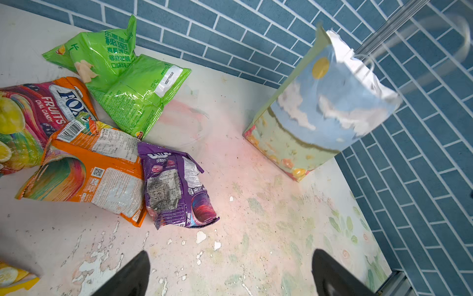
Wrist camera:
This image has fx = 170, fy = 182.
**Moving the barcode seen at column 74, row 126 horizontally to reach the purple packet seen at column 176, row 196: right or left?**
right

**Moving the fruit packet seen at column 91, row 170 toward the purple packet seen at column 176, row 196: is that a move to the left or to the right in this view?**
right

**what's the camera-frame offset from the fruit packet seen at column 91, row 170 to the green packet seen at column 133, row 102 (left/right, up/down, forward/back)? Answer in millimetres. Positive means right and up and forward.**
(26, 102, 54)

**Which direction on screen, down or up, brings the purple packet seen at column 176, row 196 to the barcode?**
up

